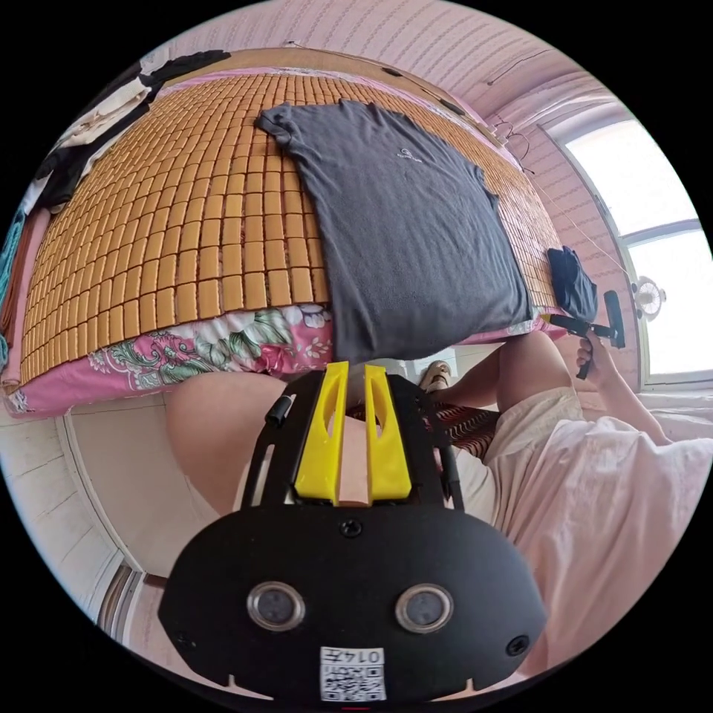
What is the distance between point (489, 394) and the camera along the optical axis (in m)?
0.679

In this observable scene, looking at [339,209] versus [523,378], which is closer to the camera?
[339,209]

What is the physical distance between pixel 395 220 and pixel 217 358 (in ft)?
1.174

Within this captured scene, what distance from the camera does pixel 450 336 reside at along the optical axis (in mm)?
368

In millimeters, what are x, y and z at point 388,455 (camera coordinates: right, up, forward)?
(11, -34, 71)

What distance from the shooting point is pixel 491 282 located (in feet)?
1.325

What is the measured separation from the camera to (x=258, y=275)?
0.771 ft

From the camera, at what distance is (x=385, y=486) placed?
6.1cm

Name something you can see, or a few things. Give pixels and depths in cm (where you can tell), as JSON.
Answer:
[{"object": "gray short sleeve", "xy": [405, 223], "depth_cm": 32.5}, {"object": "bamboo-tile mat", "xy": [185, 223]}, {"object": "pink floral sheet", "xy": [223, 348], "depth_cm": 23.4}]

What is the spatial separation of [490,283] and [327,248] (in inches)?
14.61

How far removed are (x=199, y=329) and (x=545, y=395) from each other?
0.674 meters

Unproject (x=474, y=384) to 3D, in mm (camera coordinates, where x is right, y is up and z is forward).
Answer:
(444, -82, 724)

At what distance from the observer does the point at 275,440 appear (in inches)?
2.94

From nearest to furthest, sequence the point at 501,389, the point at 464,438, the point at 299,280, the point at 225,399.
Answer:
the point at 225,399 → the point at 299,280 → the point at 464,438 → the point at 501,389

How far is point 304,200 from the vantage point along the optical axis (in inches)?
10.51

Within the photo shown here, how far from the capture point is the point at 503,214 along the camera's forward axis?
50.8 centimetres

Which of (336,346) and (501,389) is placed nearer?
(336,346)

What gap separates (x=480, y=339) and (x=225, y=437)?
528 mm
